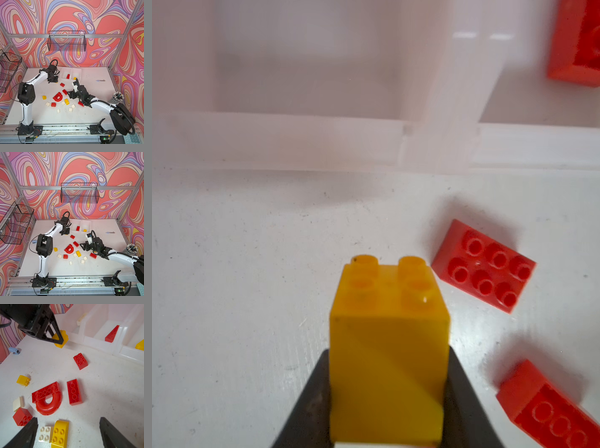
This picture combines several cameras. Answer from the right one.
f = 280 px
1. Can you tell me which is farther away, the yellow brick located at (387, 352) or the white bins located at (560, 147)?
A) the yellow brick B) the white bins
B)
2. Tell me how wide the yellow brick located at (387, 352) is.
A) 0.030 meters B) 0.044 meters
A)
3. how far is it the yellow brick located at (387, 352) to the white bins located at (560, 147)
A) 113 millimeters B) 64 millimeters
A)
